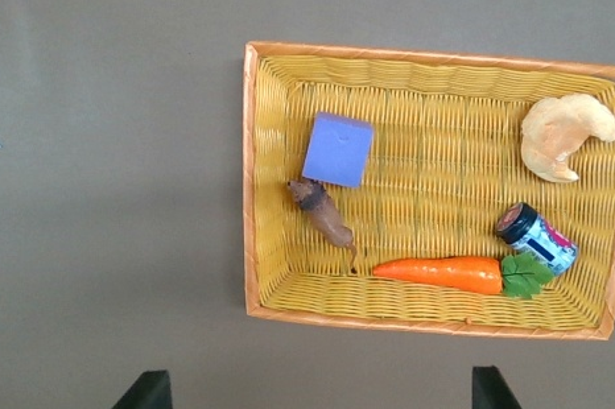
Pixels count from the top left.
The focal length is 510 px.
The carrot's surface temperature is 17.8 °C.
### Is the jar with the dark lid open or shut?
The jar is shut.

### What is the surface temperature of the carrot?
The carrot's surface temperature is 17.8 °C.

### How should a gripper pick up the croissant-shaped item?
Gently, without squeezing hard

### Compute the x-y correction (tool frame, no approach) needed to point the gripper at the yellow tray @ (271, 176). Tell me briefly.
The move is 77 mm left and 30 mm up.

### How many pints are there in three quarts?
There are six pints in three quarts.

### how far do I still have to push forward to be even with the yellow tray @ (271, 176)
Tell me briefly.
Around 384 mm forward.

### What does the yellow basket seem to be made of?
Woven wicker

